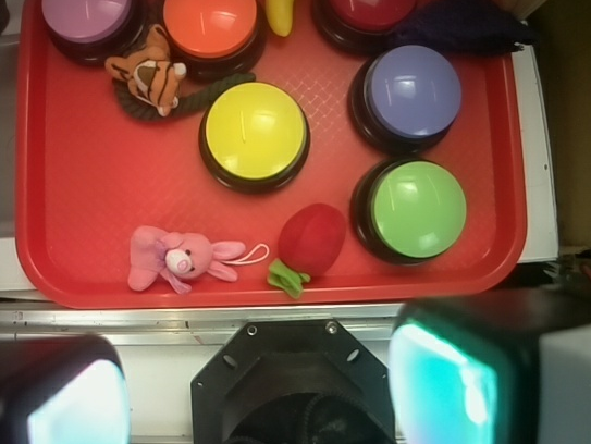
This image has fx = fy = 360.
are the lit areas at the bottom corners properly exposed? No, blown out and blurry
Give the depth of the strawberry at column 311, row 238 relative to the camera. Report lengths in cm. Just the number. 25.6
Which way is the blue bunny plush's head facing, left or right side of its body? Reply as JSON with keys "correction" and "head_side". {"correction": "the bunny plush is pink, not blue", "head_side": "right"}
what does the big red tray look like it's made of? It looks like molded plastic with a textured surface.
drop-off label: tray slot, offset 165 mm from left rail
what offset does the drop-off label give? 165 mm
